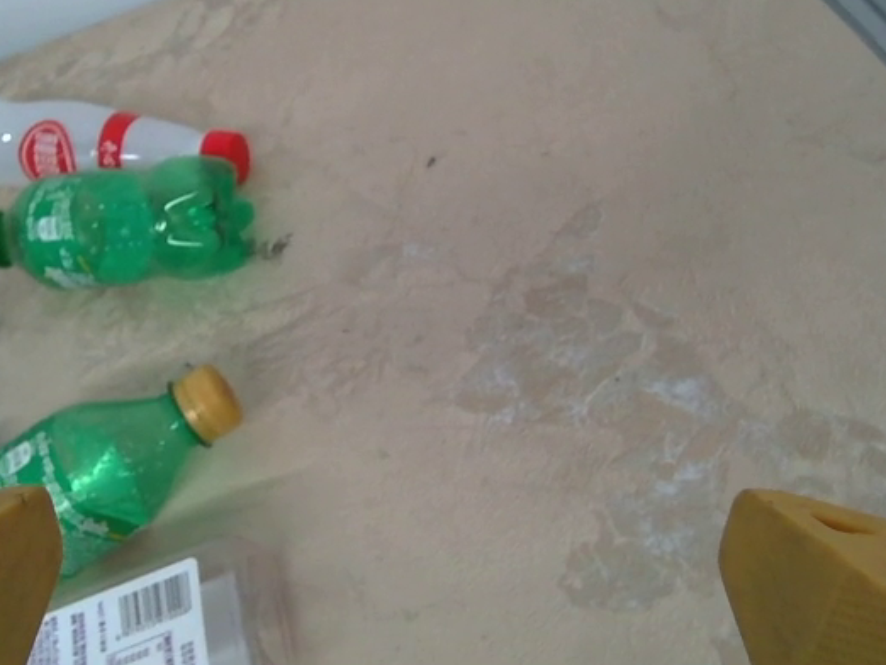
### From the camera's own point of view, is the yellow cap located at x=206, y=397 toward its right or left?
Left

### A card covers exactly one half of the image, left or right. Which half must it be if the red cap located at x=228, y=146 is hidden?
Left

